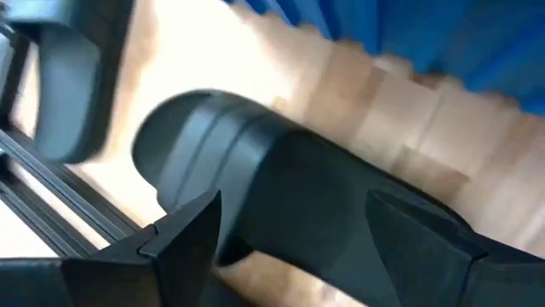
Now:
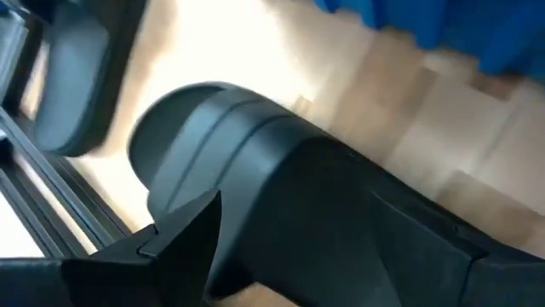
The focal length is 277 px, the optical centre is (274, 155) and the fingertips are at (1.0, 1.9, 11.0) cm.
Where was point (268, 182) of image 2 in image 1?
[259, 170]
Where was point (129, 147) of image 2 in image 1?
[132, 151]
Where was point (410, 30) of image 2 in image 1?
[359, 40]
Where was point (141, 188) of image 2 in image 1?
[148, 187]
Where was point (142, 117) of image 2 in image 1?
[142, 124]
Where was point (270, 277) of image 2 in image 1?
[266, 242]
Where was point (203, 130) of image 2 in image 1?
[200, 131]
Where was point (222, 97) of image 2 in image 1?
[212, 102]
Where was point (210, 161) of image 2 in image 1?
[209, 156]
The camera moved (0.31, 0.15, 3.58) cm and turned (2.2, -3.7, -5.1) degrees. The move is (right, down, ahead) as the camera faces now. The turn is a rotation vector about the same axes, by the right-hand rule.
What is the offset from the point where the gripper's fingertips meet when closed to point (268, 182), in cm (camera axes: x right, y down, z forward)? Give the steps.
In image 1: (259, 170)
Lens distortion: small
Corrected for the turn = (259, 170) rotated by (-2.2, 3.7, 5.1) degrees = (275, 180)
Shift in x = 275 − 268 = 7 px, too small to triangulate
Estimated depth ≈ 12.4 cm
Right of the camera = (x − centre x) × depth / focal length = (268 − 274) × 12.4 / 277 = -0.3 cm
Down from the camera = (y − centre y) × depth / focal length = (182 − 155) × 12.4 / 277 = 1.2 cm
Offset = (right, down, depth) − fingertips = (-0.3, 1.2, 12.4) − (1.0, 1.9, 11.0) = (-1.3, -0.7, 1.4) cm
Between the fingers? no
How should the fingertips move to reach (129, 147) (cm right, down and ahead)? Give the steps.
In image 1: (132, 151)
Lens distortion: small
Corrected for the turn = (132, 151) rotated by (-2.2, 3.7, 5.1) degrees = (154, 150)
Shift in x = 154 − 129 = 25 px
Pixels from centre = 154 − 274 = -120 px
Depth = (focal length × move right − pixels from centre × move ahead) / shift = (277 × 0.31 − (-120) × 3.58) / 25 = (85.87 − (-429.6)) / 25 = 515.47 / 25 = 20.6 cm
Right of the camera ≈ -10.9 cm
Down from the camera ≈ -0.7 cm
Offset = (right, down, depth) − fingertips = (-10.9, -0.7, 20.6) − (1.0, 1.9, 11.0) = (-11.9, -2.6, 9.6) cm
Between the fingers? no
